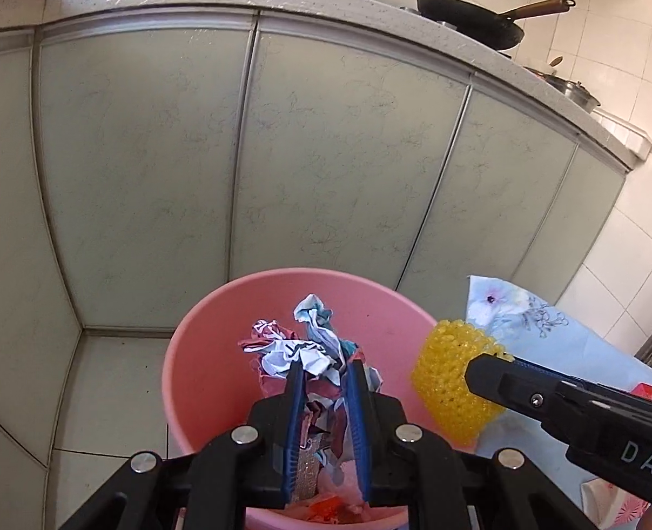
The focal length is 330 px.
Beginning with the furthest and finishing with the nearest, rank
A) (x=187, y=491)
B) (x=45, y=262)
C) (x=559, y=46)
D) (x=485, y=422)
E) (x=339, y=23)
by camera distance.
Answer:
1. (x=559, y=46)
2. (x=45, y=262)
3. (x=339, y=23)
4. (x=485, y=422)
5. (x=187, y=491)

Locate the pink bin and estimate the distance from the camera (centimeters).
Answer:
(199, 354), 23.1 centimeters

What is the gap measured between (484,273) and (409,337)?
0.669 metres

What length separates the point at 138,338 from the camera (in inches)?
28.06

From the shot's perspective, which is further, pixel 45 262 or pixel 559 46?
pixel 559 46

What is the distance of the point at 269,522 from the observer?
0.123 meters

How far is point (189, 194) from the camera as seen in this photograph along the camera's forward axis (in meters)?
0.546

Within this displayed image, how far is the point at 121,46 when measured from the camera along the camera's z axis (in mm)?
358

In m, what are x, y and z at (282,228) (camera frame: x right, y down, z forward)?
(-0.084, -0.070, 0.636)

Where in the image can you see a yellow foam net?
[448,381]

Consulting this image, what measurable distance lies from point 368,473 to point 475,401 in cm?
9.2

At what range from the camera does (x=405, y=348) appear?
29.4 cm

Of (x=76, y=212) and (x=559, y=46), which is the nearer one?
(x=76, y=212)

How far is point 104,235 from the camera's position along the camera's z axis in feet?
1.776

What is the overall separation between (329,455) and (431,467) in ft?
0.204

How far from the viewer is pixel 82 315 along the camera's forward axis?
2.075 ft

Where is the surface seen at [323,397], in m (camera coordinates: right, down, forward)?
(-0.001, 0.052, 0.123)

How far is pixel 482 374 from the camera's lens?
0.128 metres

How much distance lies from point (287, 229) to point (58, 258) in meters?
0.498
